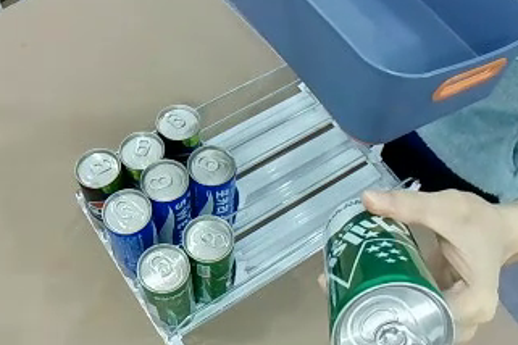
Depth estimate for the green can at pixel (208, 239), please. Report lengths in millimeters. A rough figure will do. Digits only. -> 573
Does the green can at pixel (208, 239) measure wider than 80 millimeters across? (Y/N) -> N
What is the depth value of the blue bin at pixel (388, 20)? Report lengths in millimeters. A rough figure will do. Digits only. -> 548
